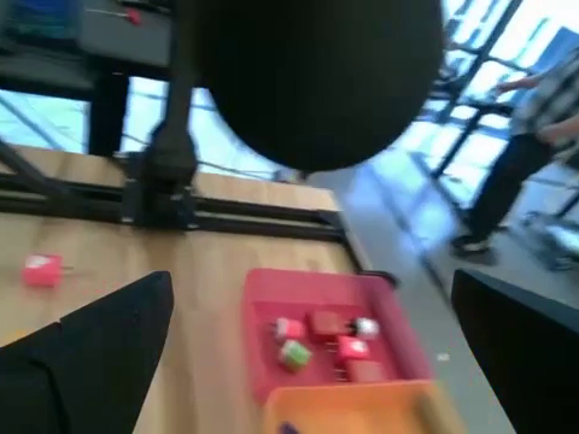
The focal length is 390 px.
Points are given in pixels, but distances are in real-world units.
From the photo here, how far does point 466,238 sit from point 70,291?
2.73 metres

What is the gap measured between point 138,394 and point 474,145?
4.14 meters

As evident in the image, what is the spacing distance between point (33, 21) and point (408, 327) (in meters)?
1.00

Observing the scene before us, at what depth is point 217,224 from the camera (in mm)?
717

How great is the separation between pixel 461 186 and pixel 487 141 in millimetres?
604

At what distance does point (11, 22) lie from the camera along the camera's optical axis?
82.4 centimetres

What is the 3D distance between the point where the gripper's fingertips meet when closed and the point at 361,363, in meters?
0.51

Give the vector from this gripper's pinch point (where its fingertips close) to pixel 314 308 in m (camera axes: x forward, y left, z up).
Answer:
(0.549, -0.033, -0.135)

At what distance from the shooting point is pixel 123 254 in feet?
1.98

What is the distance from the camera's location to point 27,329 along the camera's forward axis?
0.47m

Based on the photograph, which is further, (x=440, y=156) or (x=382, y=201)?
(x=440, y=156)

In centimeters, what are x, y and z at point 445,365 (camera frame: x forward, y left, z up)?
(187.8, -74.8, -71.4)

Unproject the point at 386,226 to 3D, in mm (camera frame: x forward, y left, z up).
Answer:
(2703, -667, -62)

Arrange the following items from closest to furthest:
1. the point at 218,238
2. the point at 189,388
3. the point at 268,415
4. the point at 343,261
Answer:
1. the point at 268,415
2. the point at 189,388
3. the point at 218,238
4. the point at 343,261

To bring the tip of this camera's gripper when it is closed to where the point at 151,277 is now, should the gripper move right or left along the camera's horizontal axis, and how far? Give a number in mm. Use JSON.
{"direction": "left", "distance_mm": 44}

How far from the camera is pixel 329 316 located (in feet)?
2.03

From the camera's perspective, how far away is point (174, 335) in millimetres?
531

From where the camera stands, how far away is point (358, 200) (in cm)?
283.7

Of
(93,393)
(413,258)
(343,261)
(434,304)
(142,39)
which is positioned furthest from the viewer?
(413,258)

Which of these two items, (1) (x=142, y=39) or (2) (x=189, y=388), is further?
(1) (x=142, y=39)

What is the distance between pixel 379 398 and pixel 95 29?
3.089 feet

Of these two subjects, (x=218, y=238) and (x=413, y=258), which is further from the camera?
(x=413, y=258)

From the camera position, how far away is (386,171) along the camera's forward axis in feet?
11.10

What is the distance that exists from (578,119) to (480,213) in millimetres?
770

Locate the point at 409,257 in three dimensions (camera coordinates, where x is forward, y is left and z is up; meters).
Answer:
(2.493, -0.761, -0.256)

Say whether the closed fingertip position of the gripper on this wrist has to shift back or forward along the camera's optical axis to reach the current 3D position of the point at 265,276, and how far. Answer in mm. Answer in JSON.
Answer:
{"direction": "forward", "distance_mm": 498}

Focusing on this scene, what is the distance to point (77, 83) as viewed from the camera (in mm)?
809
